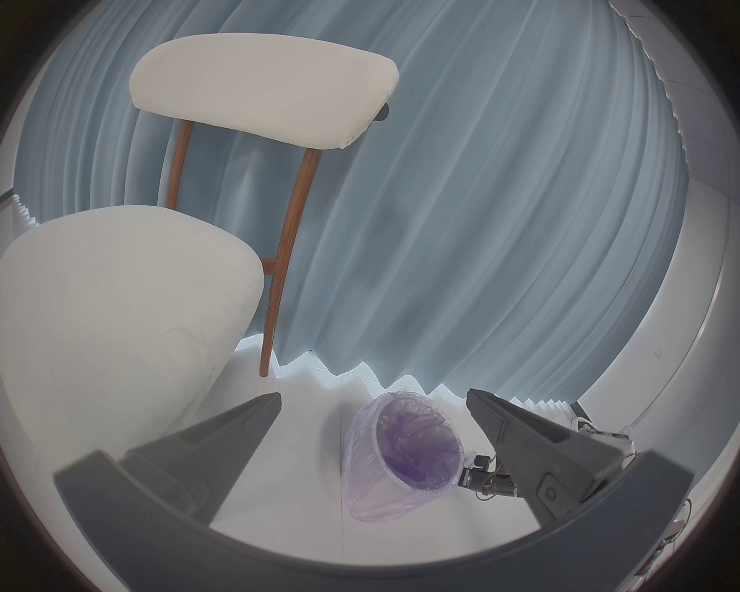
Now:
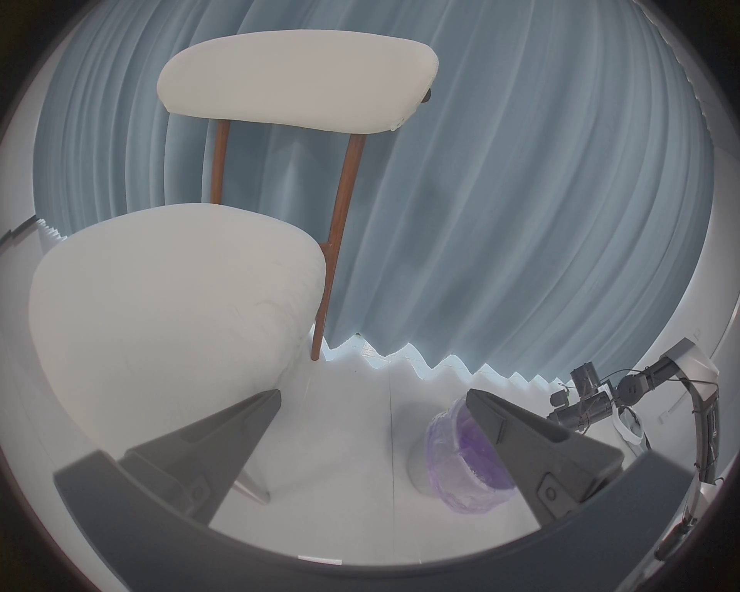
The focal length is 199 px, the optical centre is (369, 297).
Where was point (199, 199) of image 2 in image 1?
[155, 201]
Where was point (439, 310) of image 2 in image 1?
[393, 331]
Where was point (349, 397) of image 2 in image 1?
[297, 417]
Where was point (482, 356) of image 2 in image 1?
[437, 377]
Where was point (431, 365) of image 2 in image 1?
[385, 386]
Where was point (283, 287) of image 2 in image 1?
[201, 312]
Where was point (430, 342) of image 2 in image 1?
[384, 362]
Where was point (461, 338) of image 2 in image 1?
[416, 359]
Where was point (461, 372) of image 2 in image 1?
[416, 392]
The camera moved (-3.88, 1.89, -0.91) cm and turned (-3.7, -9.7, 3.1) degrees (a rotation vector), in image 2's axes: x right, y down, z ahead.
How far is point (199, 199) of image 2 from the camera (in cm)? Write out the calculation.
Match in image 1: (155, 201)
Lens distortion: too large to triangulate
Depth by eye ≈ 37.6 cm
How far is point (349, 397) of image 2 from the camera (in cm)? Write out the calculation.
Match in image 1: (297, 417)
Lens distortion: too large to triangulate
Depth by eye ≈ 56.0 cm
